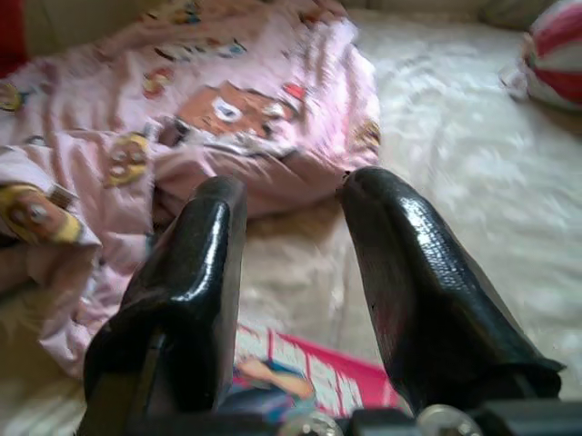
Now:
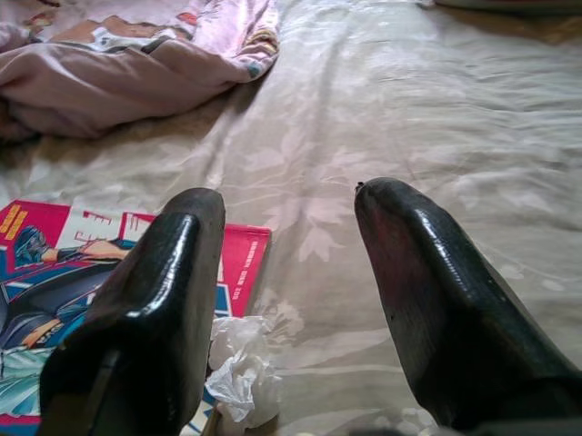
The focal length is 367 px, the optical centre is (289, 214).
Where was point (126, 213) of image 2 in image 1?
[271, 331]
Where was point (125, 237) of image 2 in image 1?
[273, 358]
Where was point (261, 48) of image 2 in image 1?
[369, 146]
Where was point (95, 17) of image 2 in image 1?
[211, 82]
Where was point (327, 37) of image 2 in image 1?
[425, 131]
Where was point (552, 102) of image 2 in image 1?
out of view
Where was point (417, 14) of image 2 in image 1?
[511, 109]
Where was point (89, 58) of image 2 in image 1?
[235, 163]
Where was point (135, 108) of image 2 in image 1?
[264, 207]
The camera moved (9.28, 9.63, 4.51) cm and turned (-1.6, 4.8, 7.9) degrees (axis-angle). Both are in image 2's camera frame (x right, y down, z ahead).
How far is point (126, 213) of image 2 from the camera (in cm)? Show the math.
Same point in image 1: (271, 331)
Lens distortion: small
Corrected for the turn = (271, 331) rotated by (1.6, -4.8, -7.9) degrees = (256, 324)
Disparity in x = 256 − 126 = 130 px
Pixels from centre = 256 − 289 = -33 px
Depth = (focal length × move right − pixels from centre × move ahead) ÷ disparity = (367 × 9.28 − (-33) × 4.51) ÷ 130 = (3405.76 − (-148.83)) ÷ 130 = 3554.59 ÷ 130 = 27.3 cm
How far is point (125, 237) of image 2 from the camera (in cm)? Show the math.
Same point in image 1: (273, 358)
Lens distortion: small
Corrected for the turn = (273, 358) rotated by (1.6, -4.8, -7.9) degrees = (262, 350)
Disparity in x = 262 − 125 = 137 px
Pixels from centre = 262 − 289 = -27 px
Depth = (focal length × move right − pixels from centre × move ahead) ÷ disparity = (367 × 9.28 − (-27) × 4.51) ÷ 137 = (3405.76 − (-121.77)) ÷ 137 = 3527.53 ÷ 137 = 25.7 cm
